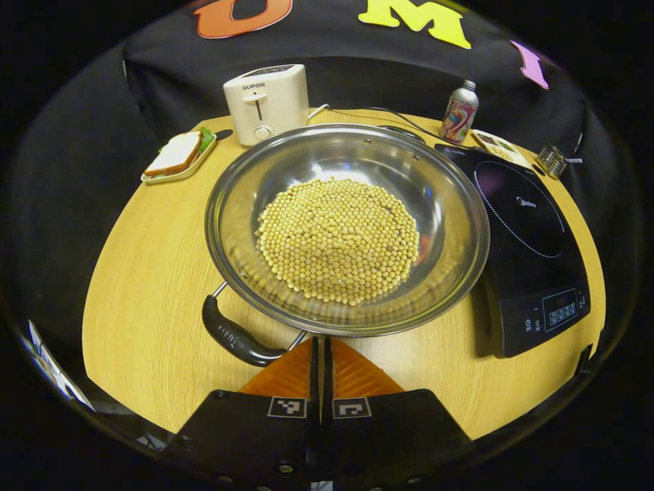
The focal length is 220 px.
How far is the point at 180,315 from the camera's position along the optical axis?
0.176 metres

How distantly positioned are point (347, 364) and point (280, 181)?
0.210 metres

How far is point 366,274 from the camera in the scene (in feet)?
0.620

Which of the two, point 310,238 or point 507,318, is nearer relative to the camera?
point 507,318

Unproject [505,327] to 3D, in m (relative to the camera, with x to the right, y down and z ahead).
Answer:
(0.139, 0.072, 0.116)

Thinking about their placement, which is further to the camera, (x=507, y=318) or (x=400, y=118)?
(x=400, y=118)

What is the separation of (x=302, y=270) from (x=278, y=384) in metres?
0.120

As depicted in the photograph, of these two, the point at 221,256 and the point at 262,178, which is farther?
the point at 262,178

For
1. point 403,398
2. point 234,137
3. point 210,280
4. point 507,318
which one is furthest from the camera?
point 234,137

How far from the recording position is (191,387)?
0.133 metres

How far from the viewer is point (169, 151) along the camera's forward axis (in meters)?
0.300

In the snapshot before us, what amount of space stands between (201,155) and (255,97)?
0.147 metres

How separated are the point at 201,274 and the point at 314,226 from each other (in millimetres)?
134

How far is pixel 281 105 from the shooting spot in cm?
26.7

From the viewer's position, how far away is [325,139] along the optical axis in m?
0.221

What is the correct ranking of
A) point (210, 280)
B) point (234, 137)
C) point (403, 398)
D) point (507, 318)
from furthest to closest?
point (234, 137)
point (210, 280)
point (507, 318)
point (403, 398)

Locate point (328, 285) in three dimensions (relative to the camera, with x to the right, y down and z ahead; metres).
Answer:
(0.001, 0.039, 0.183)

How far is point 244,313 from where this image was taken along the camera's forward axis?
18.1 cm

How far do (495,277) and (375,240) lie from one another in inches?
4.75

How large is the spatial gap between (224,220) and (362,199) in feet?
0.475

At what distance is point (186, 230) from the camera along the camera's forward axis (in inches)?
9.38

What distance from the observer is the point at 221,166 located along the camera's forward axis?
31.3 cm

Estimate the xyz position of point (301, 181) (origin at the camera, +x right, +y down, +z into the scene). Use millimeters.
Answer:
(-30, -84, 241)
